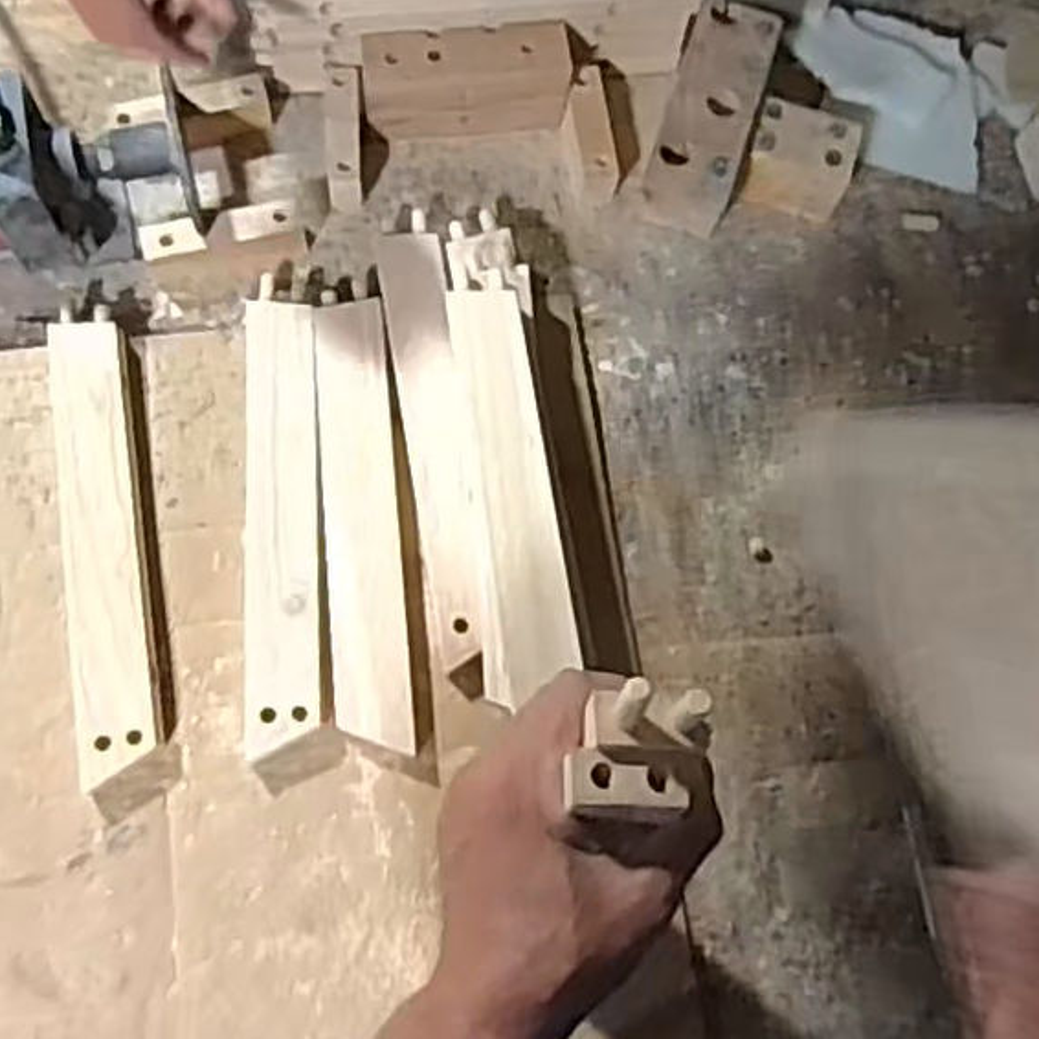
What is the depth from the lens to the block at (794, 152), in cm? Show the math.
Opposite edges: (819, 109), (789, 215)
True size across the line of sight ≈ 7.7 cm
Size in the image = √((819 − 789)² + (215 − 109)²) = 110 px
Focal length ≈ 1200 px
Depth = focal length × true size ÷ size in the image = 1200 × 7.7 ÷ 110 = 84.0 cm
